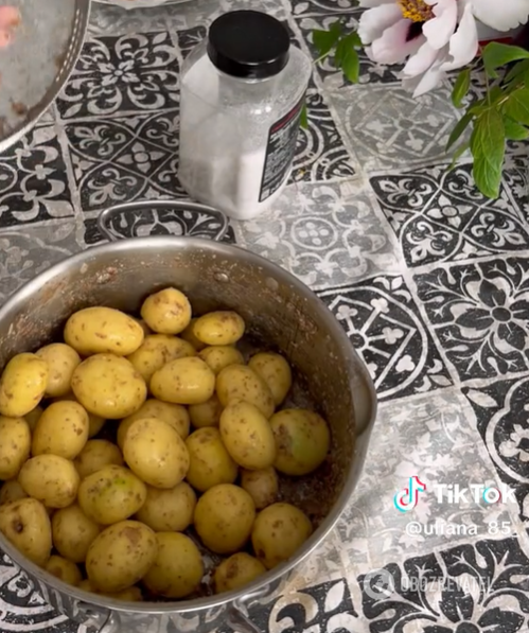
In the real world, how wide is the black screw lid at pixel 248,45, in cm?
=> Close to 5.6 centimeters.
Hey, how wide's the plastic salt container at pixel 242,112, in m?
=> Around 0.088 meters across.
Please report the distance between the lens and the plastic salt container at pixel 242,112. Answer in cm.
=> It's about 90.1 centimeters away.
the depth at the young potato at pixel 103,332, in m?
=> 0.827 meters or so.
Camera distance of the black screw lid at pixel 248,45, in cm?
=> 86.7 centimeters or so.
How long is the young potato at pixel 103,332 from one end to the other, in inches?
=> I'd put the young potato at pixel 103,332 at 2.1 inches.
